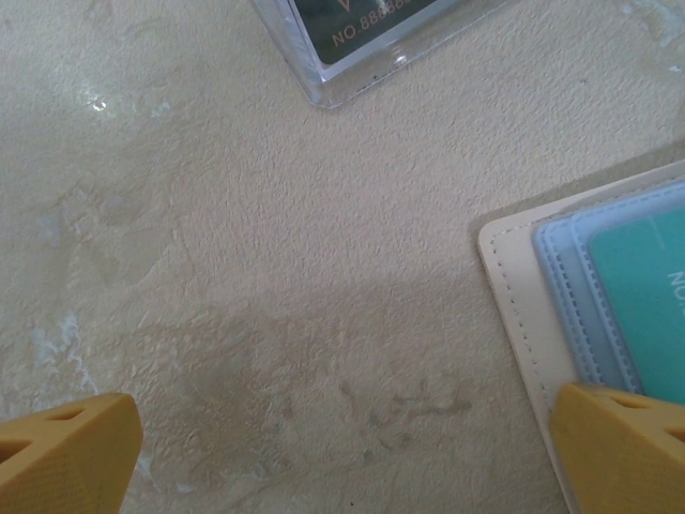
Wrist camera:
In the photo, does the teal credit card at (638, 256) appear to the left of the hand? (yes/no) no
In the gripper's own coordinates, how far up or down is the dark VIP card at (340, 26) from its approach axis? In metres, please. up: 0.077 m
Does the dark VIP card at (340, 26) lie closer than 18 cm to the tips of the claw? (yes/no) yes
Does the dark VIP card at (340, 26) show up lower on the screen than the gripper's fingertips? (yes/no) no
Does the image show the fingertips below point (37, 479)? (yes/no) no
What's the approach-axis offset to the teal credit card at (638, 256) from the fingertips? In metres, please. around 0.010 m
